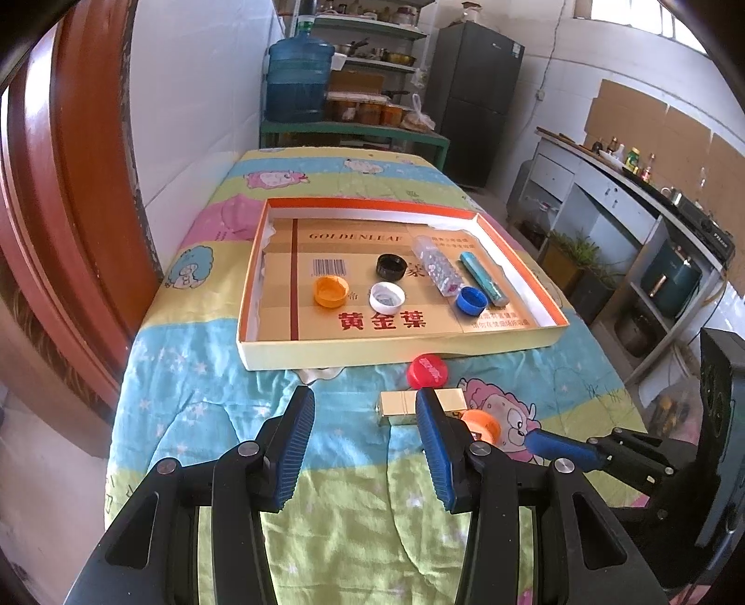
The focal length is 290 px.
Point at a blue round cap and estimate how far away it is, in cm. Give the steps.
Pixel: (471, 301)
Edges: (458, 294), (485, 308)
Apparent size = sqrt((485 - 458)^2 + (308 - 294)^2) = 30 px
Actual size: about 3.1 cm
Distance = focal length * actual size / apparent size = 290 * 3.1 / 30 = 30.0 cm
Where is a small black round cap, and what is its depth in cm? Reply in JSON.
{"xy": [391, 267], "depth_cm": 29.1}
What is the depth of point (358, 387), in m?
0.201
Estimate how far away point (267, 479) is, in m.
0.067
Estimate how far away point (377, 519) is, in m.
0.140
